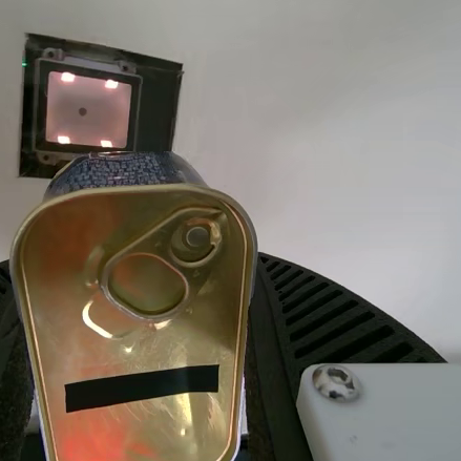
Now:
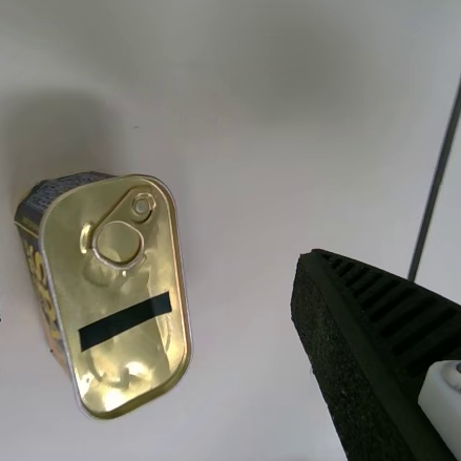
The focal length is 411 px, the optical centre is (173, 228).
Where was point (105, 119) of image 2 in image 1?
out of view
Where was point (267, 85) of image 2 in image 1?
out of view
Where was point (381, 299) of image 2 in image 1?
on the gripper
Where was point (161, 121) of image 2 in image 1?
out of view
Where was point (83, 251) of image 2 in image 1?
moved
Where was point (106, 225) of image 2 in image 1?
moved
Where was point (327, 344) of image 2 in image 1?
on the gripper
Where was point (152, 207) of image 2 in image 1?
moved
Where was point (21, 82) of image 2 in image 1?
out of view
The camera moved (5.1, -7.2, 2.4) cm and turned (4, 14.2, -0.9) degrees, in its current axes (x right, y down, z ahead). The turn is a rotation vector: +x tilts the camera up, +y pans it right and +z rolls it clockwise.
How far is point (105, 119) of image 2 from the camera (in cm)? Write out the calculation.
In image 1: out of view, so can't triangulate
Depth ≈ 18.9 cm
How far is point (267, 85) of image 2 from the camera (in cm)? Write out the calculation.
In image 1: out of view, so can't triangulate
Depth ≈ 23.6 cm
